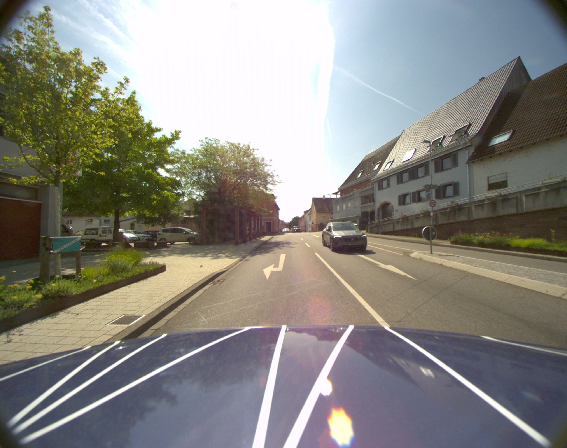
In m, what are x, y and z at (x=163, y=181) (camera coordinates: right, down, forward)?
(-8.03, -2.94, 13.17)

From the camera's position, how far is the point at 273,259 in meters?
9.57

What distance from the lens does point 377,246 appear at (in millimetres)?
12598

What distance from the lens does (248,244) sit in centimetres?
1631

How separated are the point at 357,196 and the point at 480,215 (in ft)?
73.3

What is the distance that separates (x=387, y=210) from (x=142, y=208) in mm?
29079

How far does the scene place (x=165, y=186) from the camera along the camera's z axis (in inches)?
520

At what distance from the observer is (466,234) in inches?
564

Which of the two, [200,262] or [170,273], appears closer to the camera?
[170,273]

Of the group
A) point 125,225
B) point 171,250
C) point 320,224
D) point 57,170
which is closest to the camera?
point 57,170

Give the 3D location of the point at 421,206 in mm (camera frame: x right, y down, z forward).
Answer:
(15653, -2257, 22732)

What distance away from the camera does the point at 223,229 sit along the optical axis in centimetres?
1975

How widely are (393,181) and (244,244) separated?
22.3 metres

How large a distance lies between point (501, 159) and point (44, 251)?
2540 centimetres

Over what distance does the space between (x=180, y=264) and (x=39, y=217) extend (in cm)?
465

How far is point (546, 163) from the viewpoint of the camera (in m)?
13.5

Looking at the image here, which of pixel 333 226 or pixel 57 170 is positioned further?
pixel 333 226

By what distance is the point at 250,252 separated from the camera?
12.2 m

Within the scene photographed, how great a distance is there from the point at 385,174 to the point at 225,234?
2268 cm

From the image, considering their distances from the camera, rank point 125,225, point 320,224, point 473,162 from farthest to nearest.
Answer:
point 320,224 > point 125,225 > point 473,162

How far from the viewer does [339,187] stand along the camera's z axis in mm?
43270

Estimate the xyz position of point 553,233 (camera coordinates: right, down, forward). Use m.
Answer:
(13.81, 0.39, 10.23)

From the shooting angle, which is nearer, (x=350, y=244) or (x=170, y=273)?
(x=170, y=273)
